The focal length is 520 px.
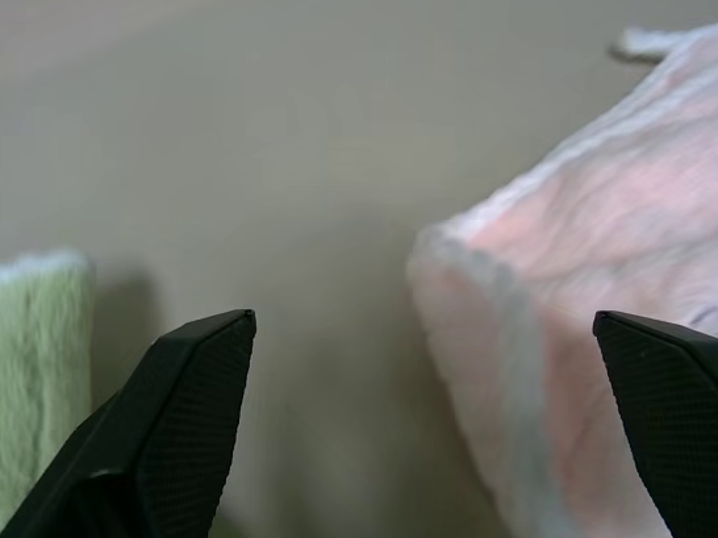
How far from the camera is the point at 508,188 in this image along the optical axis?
190 mm

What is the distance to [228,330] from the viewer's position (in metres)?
0.09

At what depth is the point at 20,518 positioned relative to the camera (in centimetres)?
5.5

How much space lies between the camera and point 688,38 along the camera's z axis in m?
0.23

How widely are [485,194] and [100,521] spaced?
0.17 metres

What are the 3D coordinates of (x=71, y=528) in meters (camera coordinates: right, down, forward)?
(-0.031, 0.028, 0.055)

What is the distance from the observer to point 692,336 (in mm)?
81

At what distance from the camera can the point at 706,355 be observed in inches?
2.87

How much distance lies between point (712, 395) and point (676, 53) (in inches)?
8.27

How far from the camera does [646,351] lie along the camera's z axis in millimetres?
85

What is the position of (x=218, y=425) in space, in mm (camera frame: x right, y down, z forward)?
(-22, 25, 82)

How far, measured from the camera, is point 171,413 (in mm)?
65

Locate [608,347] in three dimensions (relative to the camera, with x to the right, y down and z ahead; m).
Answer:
(0.049, 0.016, 0.100)

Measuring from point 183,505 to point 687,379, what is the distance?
0.07 meters

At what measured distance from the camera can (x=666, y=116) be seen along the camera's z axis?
0.19 meters

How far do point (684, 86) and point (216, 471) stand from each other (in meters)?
0.22
